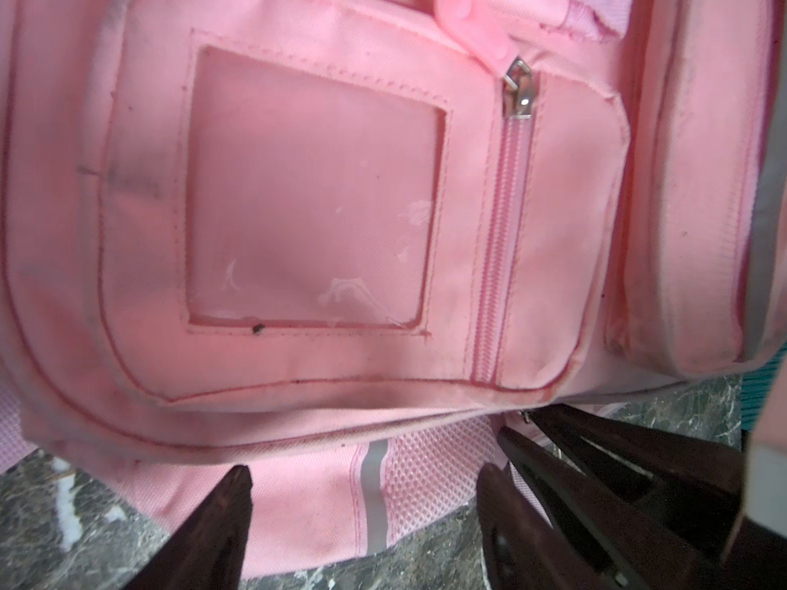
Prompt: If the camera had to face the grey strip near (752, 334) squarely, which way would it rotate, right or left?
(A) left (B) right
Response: (B) right

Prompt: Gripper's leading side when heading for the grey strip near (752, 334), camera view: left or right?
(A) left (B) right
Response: (B) right

